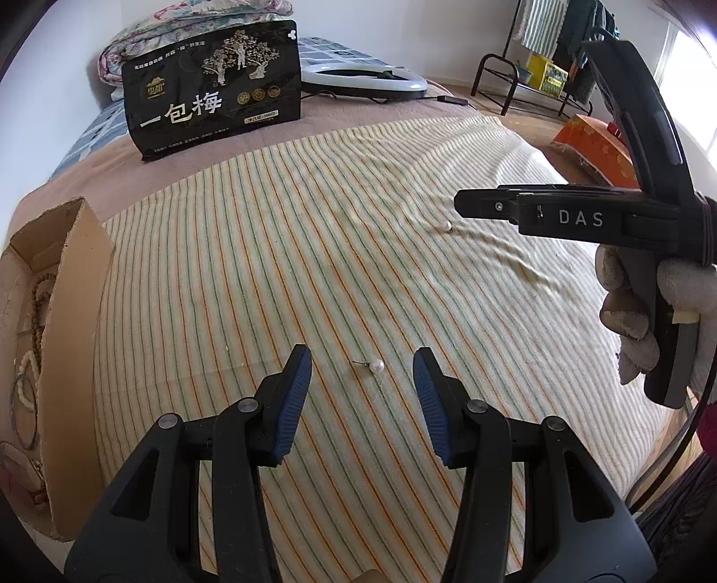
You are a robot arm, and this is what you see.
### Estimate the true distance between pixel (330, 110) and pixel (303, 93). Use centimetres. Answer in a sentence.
The actual distance between pixel (330, 110) and pixel (303, 93) is close to 9.4 centimetres.

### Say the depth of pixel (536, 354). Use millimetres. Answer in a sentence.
Relative to the camera, pixel (536, 354) sits at a depth of 171 millimetres.

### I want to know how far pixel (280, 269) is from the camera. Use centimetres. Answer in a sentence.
The estimated depth of pixel (280, 269) from the camera is 18.8 centimetres.

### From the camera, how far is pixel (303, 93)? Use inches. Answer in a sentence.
The camera sees pixel (303, 93) at a depth of 15.3 inches.

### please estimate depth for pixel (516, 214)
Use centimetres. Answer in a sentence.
Pixel (516, 214) has a depth from the camera of 13.3 centimetres.

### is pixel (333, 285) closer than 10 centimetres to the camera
no

